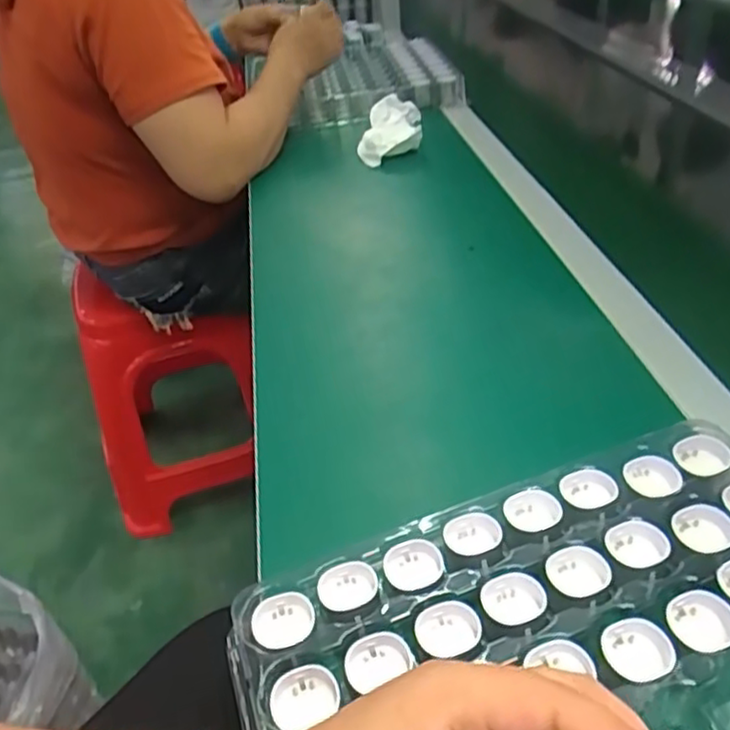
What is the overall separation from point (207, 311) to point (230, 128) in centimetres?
33.8

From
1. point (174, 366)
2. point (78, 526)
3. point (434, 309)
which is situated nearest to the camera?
point (434, 309)

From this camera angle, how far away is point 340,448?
0.66 metres

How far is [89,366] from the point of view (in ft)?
4.01

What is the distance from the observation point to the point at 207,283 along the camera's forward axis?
40.89 inches

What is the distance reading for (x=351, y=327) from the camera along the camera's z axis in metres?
0.61

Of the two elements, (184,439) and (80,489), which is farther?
(184,439)

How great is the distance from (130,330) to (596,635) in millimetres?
974

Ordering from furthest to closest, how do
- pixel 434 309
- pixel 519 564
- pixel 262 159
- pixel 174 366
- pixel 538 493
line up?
pixel 174 366 > pixel 262 159 > pixel 434 309 > pixel 538 493 > pixel 519 564

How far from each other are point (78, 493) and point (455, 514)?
4.082ft

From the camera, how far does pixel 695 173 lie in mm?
1851

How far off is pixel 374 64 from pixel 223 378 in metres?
0.75

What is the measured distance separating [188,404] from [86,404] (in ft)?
0.79

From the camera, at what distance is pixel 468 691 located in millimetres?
211

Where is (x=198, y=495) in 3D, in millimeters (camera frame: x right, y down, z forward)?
(-329, 258, 1316)

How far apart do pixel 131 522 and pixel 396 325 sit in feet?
3.10

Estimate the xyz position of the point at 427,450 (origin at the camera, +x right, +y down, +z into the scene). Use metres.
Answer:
(0.063, 0.086, 0.672)

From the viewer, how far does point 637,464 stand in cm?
38.3

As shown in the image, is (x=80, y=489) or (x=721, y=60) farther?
(x=721, y=60)

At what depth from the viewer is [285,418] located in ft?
2.13

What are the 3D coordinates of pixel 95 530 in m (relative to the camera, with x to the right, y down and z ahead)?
(-0.540, 0.331, 1.338)

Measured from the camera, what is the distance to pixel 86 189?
3.034ft

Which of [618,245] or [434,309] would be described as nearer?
[434,309]
